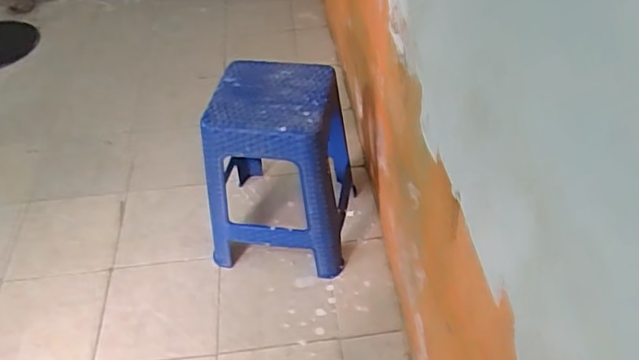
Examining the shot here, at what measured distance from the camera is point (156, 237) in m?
1.627

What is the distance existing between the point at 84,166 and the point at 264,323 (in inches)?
36.41

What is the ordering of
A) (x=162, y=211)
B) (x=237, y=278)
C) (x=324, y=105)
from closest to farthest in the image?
(x=324, y=105), (x=237, y=278), (x=162, y=211)

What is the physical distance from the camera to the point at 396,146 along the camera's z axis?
3.905ft

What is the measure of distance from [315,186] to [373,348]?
422 mm

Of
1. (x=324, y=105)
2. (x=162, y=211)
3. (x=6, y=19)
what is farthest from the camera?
(x=6, y=19)

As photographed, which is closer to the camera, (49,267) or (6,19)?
(49,267)

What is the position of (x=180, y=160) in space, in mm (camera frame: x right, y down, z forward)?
(-485, -70, 1916)

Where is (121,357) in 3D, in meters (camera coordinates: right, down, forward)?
(-0.489, 0.439, 1.352)

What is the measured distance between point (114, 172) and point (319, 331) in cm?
96.3

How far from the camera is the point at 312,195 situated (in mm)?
1324

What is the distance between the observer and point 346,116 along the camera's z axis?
2.067 meters

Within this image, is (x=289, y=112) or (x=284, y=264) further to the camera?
(x=284, y=264)

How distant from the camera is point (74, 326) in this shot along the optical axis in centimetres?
143.4

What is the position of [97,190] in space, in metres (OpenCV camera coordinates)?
(-0.722, 0.036, 1.784)

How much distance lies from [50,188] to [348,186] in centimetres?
99.2

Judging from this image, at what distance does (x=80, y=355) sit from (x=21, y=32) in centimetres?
164.1

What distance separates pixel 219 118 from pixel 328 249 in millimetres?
452

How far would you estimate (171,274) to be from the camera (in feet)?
4.998

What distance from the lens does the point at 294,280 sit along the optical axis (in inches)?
58.33

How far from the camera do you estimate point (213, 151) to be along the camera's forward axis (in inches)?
49.76

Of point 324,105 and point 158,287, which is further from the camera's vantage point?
point 158,287

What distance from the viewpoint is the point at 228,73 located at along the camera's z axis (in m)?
1.359
